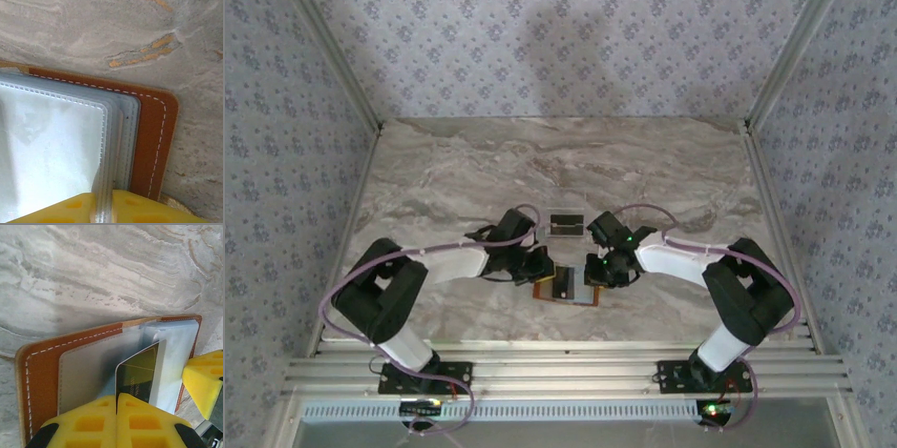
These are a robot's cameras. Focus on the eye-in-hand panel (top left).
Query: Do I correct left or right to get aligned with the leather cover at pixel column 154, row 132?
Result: right
